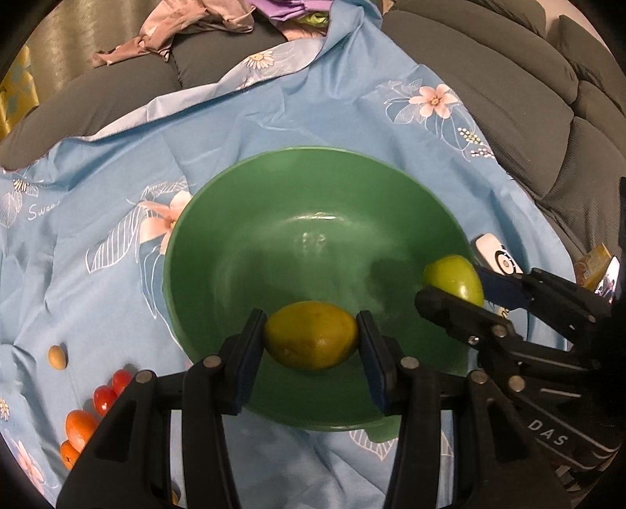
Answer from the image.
Input: What gripper opening do I need for the yellow fruit at (x=309, y=334)?
Output: 4.2 cm
Input: What distance is the yellow fruit at (x=309, y=334) from the camera at?
Output: 9.9 cm
Input: Which is further off, the green bowl or the blue flowered cloth?
Output: The blue flowered cloth
Input: Q: distance between the blue flowered cloth at (x=316, y=101) and the yellow fruit at (x=309, y=334)?
Output: 49.6 cm
